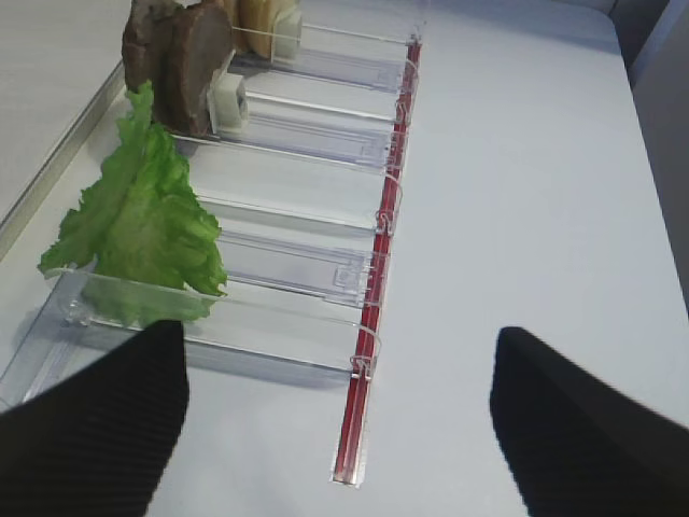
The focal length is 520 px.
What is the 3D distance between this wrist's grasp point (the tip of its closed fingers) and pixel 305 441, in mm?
171

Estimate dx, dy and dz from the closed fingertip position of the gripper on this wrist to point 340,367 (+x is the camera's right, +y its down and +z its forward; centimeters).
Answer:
(-0.3, 4.6, 17.6)

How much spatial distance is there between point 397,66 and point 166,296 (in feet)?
0.98

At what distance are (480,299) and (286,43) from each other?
0.27 meters

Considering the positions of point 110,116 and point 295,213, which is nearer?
point 295,213

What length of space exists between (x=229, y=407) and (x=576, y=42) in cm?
46.9

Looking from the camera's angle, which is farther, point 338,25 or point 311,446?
point 338,25

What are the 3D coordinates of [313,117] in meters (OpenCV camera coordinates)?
(-0.027, -0.100, 0.424)

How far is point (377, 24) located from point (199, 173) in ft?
0.81

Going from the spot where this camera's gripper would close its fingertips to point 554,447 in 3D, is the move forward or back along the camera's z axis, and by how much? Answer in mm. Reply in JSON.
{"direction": "back", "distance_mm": 31}

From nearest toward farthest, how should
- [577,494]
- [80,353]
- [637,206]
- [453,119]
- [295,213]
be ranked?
1. [577,494]
2. [80,353]
3. [295,213]
4. [637,206]
5. [453,119]

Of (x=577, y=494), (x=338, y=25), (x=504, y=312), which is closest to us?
(x=577, y=494)

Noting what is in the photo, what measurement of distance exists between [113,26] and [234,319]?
12.56 inches

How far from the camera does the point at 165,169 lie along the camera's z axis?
0.26m

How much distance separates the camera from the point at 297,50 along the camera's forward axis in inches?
17.70

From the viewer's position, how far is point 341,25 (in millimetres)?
504

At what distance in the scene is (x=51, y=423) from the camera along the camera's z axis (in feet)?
0.24

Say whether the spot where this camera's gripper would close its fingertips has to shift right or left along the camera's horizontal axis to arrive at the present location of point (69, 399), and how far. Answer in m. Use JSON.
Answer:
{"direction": "left", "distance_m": 0.043}

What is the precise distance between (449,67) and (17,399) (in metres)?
0.41

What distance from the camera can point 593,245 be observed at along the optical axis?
36.8cm

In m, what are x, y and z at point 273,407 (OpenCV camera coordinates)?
(-0.039, 0.088, 0.282)

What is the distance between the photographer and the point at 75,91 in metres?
0.42

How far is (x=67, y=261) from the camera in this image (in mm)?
259

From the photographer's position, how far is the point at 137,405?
95 millimetres

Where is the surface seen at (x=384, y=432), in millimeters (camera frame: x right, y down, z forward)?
(20, 101, 279)

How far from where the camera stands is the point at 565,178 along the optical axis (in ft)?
1.33

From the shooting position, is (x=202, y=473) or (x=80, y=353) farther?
(x=80, y=353)
